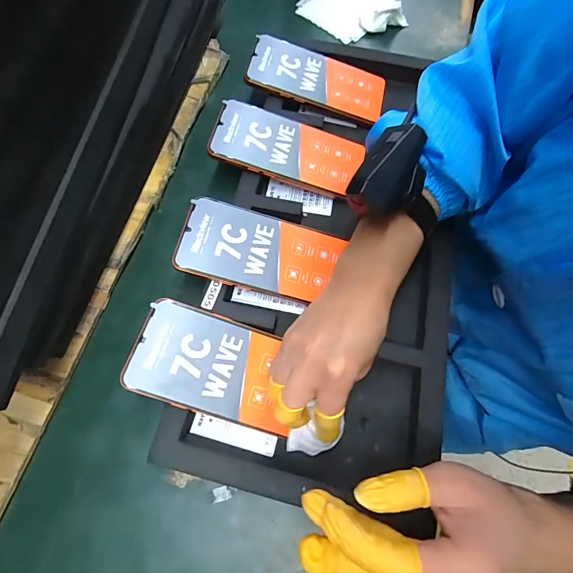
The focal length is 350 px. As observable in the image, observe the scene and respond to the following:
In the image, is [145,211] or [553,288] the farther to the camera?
[145,211]

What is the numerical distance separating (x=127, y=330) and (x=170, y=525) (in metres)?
0.166

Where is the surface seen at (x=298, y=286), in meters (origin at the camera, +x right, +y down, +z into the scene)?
(0.011, 0.000, 0.320)

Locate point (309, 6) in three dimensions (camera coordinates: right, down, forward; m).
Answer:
(0.031, -0.379, 0.452)

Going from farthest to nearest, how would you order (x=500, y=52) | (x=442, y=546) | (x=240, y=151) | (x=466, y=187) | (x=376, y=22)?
(x=376, y=22), (x=240, y=151), (x=466, y=187), (x=500, y=52), (x=442, y=546)

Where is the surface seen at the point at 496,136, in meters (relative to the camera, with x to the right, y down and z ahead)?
(0.157, -0.113, 0.252)

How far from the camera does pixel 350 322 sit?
0.250m

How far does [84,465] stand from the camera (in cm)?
29.1

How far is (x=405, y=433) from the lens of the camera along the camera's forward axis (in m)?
0.283

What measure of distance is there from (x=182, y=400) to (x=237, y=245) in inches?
5.46

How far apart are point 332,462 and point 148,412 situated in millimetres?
164

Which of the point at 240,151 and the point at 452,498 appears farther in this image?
the point at 240,151

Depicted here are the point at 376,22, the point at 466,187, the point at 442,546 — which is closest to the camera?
the point at 442,546

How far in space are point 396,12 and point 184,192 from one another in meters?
0.360

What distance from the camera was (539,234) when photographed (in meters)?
0.214

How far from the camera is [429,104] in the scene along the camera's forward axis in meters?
0.253

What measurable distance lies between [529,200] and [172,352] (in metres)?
0.281

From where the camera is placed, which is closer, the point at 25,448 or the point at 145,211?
the point at 25,448

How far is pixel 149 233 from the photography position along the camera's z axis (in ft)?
1.217

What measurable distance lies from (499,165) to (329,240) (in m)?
0.153

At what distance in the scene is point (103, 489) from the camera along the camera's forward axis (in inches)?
11.19

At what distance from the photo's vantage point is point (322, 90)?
38.8cm

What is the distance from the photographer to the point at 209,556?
27.7 cm
